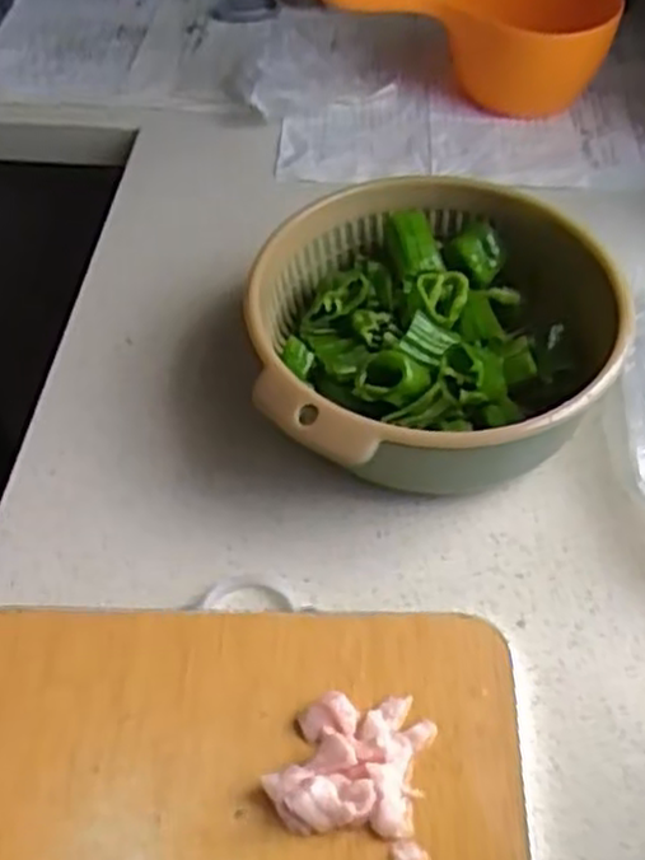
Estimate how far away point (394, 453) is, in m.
0.530
